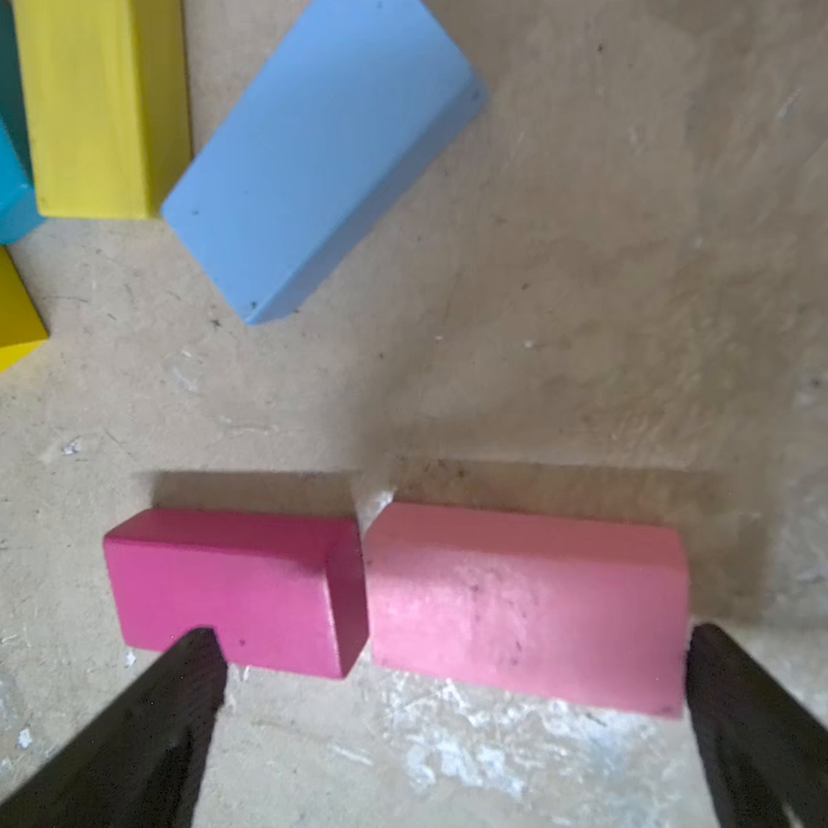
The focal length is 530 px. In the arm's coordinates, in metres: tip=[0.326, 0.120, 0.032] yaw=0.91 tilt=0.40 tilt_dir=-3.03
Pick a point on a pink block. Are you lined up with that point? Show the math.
Pink block: pixel (522, 603)
Spot straight below the gripper: (457, 638)
Error right in the image ≈ 0.012 m
Error up in the image ≈ 0.009 m
Image right, in the arm's axes = (cos(yaw), sin(yaw)) = (cos(0.91), sin(0.91)) = (0.614, 0.790)
Image up, in the arm's axes = (-sin(yaw), cos(yaw)) = (-0.790, 0.614)
Move = error right × image right + error up × image up = 0.012 × (0.614, 0.790) + 0.009 × (-0.790, 0.614) = (0.000, 0.015) m
Goal = tip + move = (0.326, 0.120) + (0.000, 0.015) = (0.326, 0.135) m
Length of the move = √(0.000² + 0.015²) = 0.015 m
Lined up (within 0.02 m)? 0.015 < 0.02, so yes
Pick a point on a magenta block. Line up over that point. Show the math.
Magenta block: pixel (236, 587)
Spot straight below the gripper: (457, 638)
Error right in the image ≈ -0.051 m
Error up in the image ≈ -0.001 m
Image right, in the arm's axes = (cos(yaw), sin(yaw)) = (cos(0.91), sin(0.91)) = (0.614, 0.790)
Image up, in the arm's axes = (-sin(yaw), cos(yaw)) = (-0.790, 0.614)
Move = error right × image right + error up × image up = -0.051 × (0.614, 0.790) + (-0.001) × (-0.790, 0.614) = (-0.031, -0.041) m
Goal = tip + move = (0.326, 0.120) + (-0.031, -0.041) = (0.295, 0.079) m
Length of the move = √((-0.031)² + (-0.041)²) = 0.051 m
Lined up already (within 0.02 m)? 0.051 ≥ 0.02, so no
